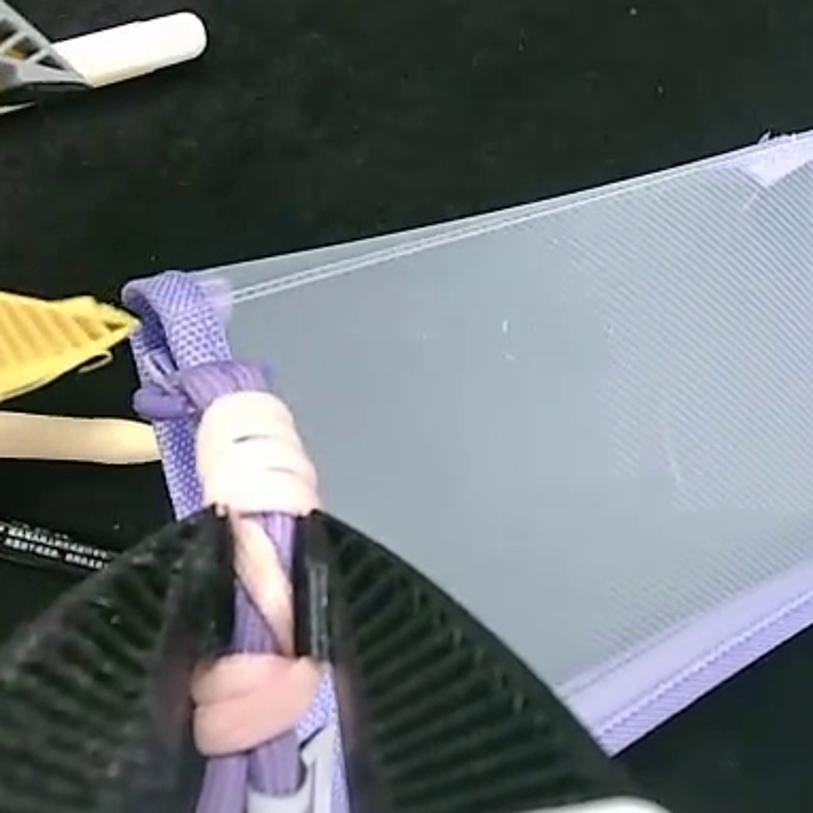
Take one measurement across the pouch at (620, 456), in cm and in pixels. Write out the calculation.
Physical size ≈ 14.5 cm
Opposite edges: (557, 199), (682, 708)
Size in the image = sqrt((682 - 557)^2 + (708 - 199)^2) = 524 px
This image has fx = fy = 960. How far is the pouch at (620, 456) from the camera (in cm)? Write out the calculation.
Distance = focal length * physical size / size in the image = 960 * 14.5 / 524 = 26.6 cm
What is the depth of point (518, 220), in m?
0.266
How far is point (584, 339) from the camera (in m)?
0.256
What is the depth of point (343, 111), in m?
0.257
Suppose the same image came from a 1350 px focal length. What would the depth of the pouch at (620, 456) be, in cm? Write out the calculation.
Distance = focal length * physical size / size in the image = 1350 * 14.5 / 524 = 37.4 cm
